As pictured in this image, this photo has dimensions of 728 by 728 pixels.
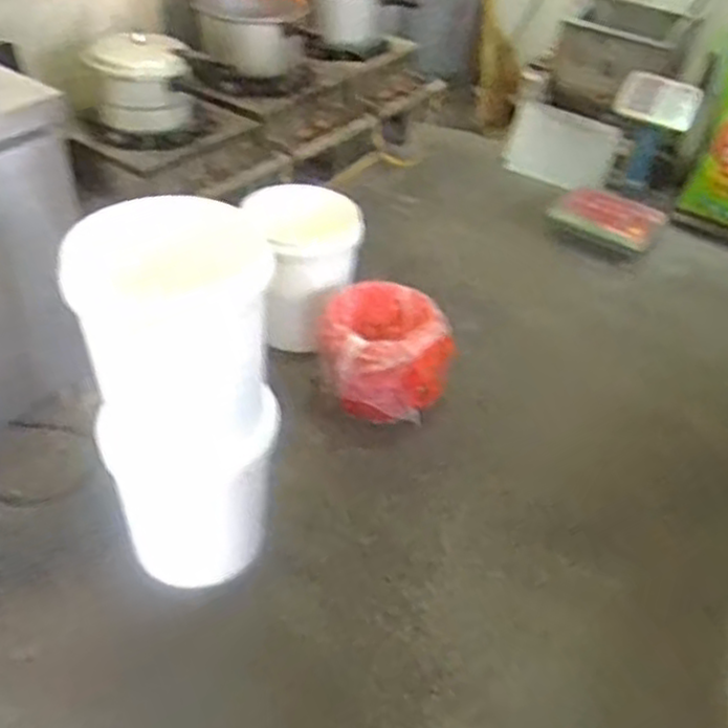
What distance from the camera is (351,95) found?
2.672 m

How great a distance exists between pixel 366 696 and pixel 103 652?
49.0 centimetres

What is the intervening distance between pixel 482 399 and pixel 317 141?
3.466 ft

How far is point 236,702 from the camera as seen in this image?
1.433 metres

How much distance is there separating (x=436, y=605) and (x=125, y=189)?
1326mm

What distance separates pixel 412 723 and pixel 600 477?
93.5 centimetres

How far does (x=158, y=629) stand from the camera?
1.521 metres

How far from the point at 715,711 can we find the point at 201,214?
4.212ft

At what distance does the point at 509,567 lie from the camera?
67.15 inches

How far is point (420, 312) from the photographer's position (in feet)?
6.459

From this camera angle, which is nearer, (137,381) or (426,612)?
(137,381)

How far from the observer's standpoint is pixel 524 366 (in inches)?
88.65

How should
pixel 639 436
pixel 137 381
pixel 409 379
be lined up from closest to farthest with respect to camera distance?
1. pixel 137 381
2. pixel 409 379
3. pixel 639 436

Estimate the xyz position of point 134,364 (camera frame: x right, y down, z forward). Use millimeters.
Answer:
(-383, 0, 1355)

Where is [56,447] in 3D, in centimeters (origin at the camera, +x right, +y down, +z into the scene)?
(-69.8, 19.0, 184.6)

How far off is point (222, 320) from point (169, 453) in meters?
0.267

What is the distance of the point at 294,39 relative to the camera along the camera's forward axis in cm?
247.9

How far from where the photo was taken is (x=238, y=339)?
141.2 cm

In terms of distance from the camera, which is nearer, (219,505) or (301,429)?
(219,505)

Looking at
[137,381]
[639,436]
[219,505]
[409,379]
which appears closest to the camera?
[137,381]

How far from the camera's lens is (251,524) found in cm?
158.9

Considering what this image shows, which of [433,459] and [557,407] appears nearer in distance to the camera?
[433,459]

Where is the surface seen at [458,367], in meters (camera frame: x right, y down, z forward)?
(0.261, 0.009, 2.210)
